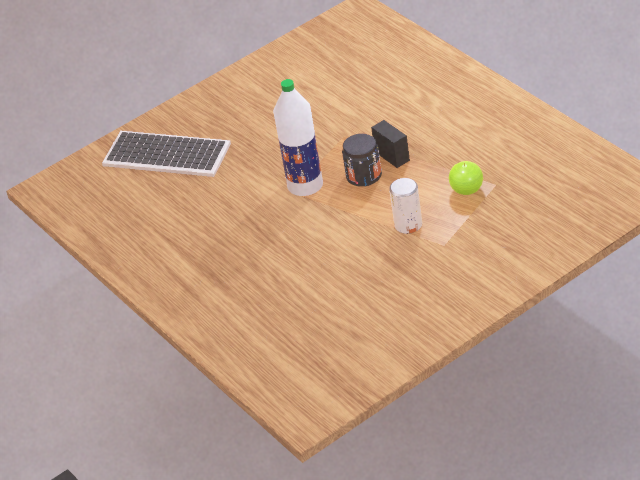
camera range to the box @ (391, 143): 4.50 m
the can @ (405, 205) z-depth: 4.30 m
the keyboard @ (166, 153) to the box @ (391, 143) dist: 0.59 m
